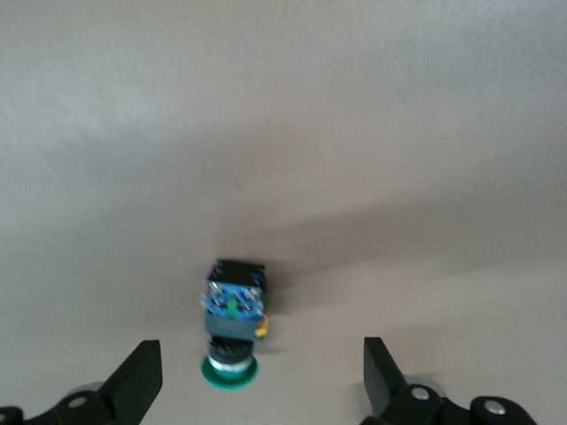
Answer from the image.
In the gripper's forward direction, the gap from the tips to the green button near column 231, row 329 measures 4.4 centimetres.
Compared with the fingertips, the green button near column 231, row 329 sits off to the side by 2.3 centimetres to the left.
